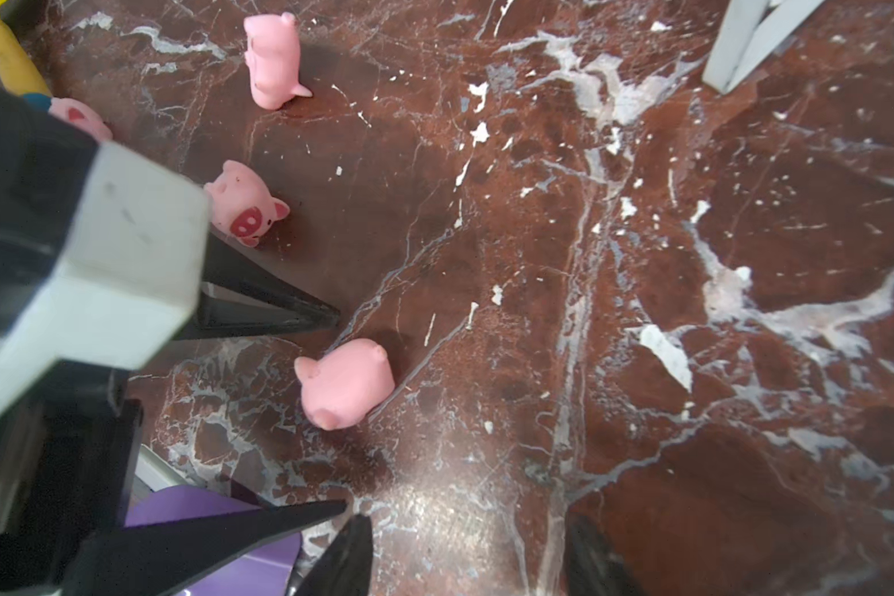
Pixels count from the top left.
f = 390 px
Panning a tight window horizontally from the small pink plastic pig at (346, 382) toward the marble at (690, 298): is that a pan to the left or right?
Answer:
Right
Seen from the reverse side of a transparent slide of this photo, which side of the marble at (690, 298) is the small pink plastic pig at (346, 382) on: left or right?
Answer:
Right
